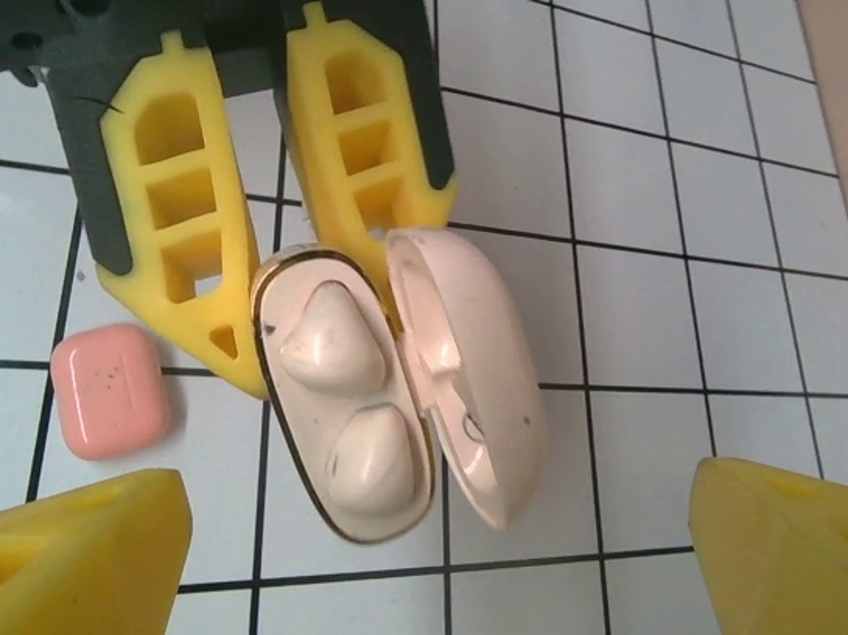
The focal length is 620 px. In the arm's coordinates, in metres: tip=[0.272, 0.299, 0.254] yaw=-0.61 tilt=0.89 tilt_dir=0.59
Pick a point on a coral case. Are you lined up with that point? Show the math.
Coral case: pixel (109, 389)
Where the gripper would land if lowered straight down: (420, 494)
Error right in the picture: about -0.060 m
Error up in the picture: about 0.044 m
Picture right, in the arm's axes = (cos(yaw), sin(yaw)) = (cos(-0.61), sin(-0.61)) = (0.820, -0.573)
Picture up, in the arm's axes = (-sin(yaw), cos(yaw)) = (0.573, 0.820)
Move = error right * picture right + error up * picture up = -0.060 * (0.820, -0.573) + 0.044 * (0.573, 0.820) = (-0.024, 0.070) m
Target = tip + move = (0.272, 0.299) + (-0.024, 0.070) = (0.248, 0.369) m
Length of the move = sqrt((-0.024)^2 + 0.070^2) = 0.074 m
Lined up (within 0.02 m)? 0.074 >= 0.02, so no
